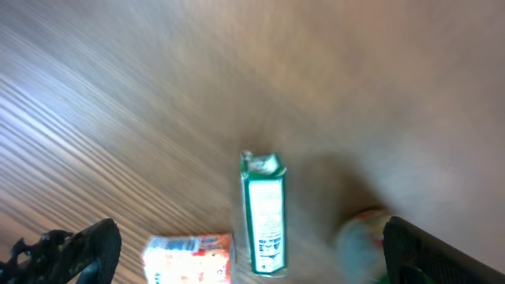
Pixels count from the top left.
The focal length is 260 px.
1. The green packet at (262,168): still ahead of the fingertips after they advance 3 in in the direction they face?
no
